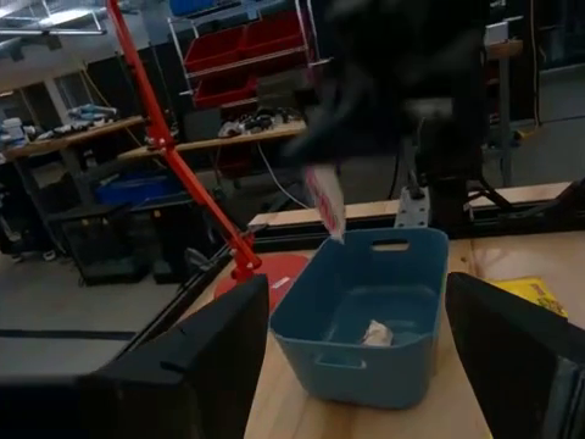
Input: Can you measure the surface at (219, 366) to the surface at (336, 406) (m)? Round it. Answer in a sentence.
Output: As the crow flies, the surface at (219, 366) to the surface at (336, 406) is 0.3 m.
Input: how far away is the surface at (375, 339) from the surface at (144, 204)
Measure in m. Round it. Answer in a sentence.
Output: The 3D distance between the surface at (144, 204) and the surface at (375, 339) comes to 2.5 m.
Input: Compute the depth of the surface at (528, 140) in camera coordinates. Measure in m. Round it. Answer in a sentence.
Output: The camera is separated from the surface at (528, 140) by 3.4 m.
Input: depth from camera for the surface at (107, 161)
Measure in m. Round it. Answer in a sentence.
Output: The photo places the surface at (107, 161) at a depth of 3.5 m.
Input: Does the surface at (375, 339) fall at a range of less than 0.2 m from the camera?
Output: No
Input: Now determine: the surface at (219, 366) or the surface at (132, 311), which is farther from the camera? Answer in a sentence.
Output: Depth comparison of the surface at (219, 366) and the surface at (132, 311): the farther is the surface at (132, 311).
